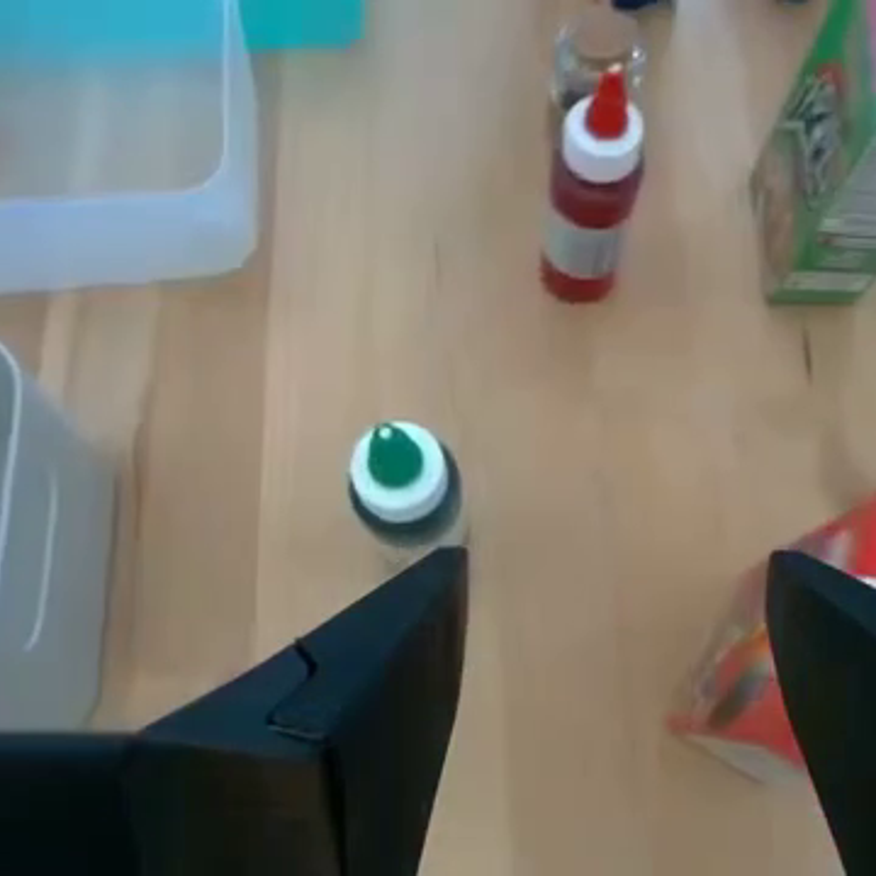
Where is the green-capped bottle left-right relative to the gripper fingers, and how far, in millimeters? 49 to the left
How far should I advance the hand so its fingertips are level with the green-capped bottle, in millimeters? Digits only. 110
